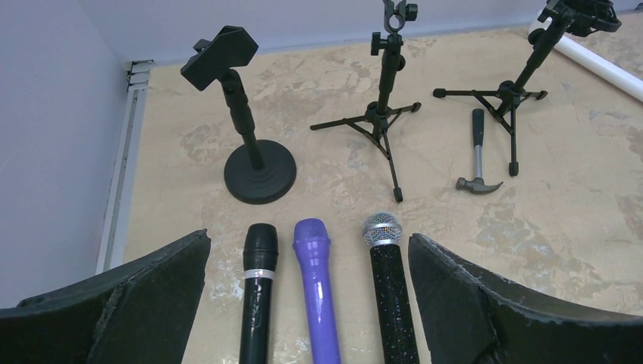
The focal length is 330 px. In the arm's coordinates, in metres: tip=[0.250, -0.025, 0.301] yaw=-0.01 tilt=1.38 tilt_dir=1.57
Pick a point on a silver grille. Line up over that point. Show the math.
Silver grille: at (382, 228)
Going straight down, the gripper lands at: (322, 323)
Offset right in the picture ≈ 0.075 m
Offset up in the picture ≈ 0.108 m
Picture right, in the arm's axes = (cos(yaw), sin(yaw)) = (cos(-0.01), sin(-0.01)) = (1.000, -0.010)
Picture up, in the arm's axes = (-sin(yaw), cos(yaw)) = (0.010, 1.000)
Move = offset right × picture right + offset up × picture up = 0.075 × (1.000, -0.010) + 0.108 × (0.010, 1.000) = (0.076, 0.107) m
Target = tip + move = (0.250, -0.025) + (0.076, 0.107) = (0.326, 0.082) m
Length of the move = √(0.076² + 0.107²) = 0.131 m
Lined up to begin with (within 0.02 m)? 0.131 ≥ 0.02, so no
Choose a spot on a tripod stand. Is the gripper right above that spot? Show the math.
Tripod stand: at (384, 92)
Going straight down, the gripper lands at: (322, 323)
Offset right in the picture ≈ 0.081 m
Offset up in the picture ≈ 0.268 m
Picture right, in the arm's axes = (cos(yaw), sin(yaw)) = (cos(-0.01), sin(-0.01)) = (1.000, -0.010)
Picture up, in the arm's axes = (-sin(yaw), cos(yaw)) = (0.010, 1.000)
Move = offset right × picture right + offset up × picture up = 0.081 × (1.000, -0.010) + 0.268 × (0.010, 1.000) = (0.084, 0.267) m
Target = tip + move = (0.250, -0.025) + (0.084, 0.267) = (0.334, 0.242) m
Length of the move = √(0.084² + 0.267²) = 0.280 m
Lined up (within 0.02 m)? 0.280 ≥ 0.02, so no
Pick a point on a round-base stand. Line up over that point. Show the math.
Round-base stand: at (258, 171)
Going straight down, the gripper lands at: (322, 323)
Offset right in the picture ≈ -0.097 m
Offset up in the picture ≈ 0.212 m
Picture right, in the arm's axes = (cos(yaw), sin(yaw)) = (cos(-0.01), sin(-0.01)) = (1.000, -0.010)
Picture up, in the arm's axes = (-sin(yaw), cos(yaw)) = (0.010, 1.000)
Move = offset right × picture right + offset up × picture up = -0.097 × (1.000, -0.010) + 0.212 × (0.010, 1.000) = (-0.095, 0.213) m
Target = tip + move = (0.250, -0.025) + (-0.095, 0.213) = (0.155, 0.188) m
Length of the move = √((-0.095)² + 0.213²) = 0.233 m
Lined up to begin with (within 0.02 m)? 0.233 ≥ 0.02, so no
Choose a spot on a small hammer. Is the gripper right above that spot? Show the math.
Small hammer: at (478, 156)
Going straight down, the gripper lands at: (322, 323)
Offset right in the picture ≈ 0.241 m
Offset up in the picture ≈ 0.243 m
Picture right, in the arm's axes = (cos(yaw), sin(yaw)) = (cos(-0.01), sin(-0.01)) = (1.000, -0.010)
Picture up, in the arm's axes = (-sin(yaw), cos(yaw)) = (0.010, 1.000)
Move = offset right × picture right + offset up × picture up = 0.241 × (1.000, -0.010) + 0.243 × (0.010, 1.000) = (0.243, 0.241) m
Target = tip + move = (0.250, -0.025) + (0.243, 0.241) = (0.493, 0.216) m
Length of the move = √(0.243² + 0.241²) = 0.342 m
Lined up (within 0.02 m)? 0.342 ≥ 0.02, so no
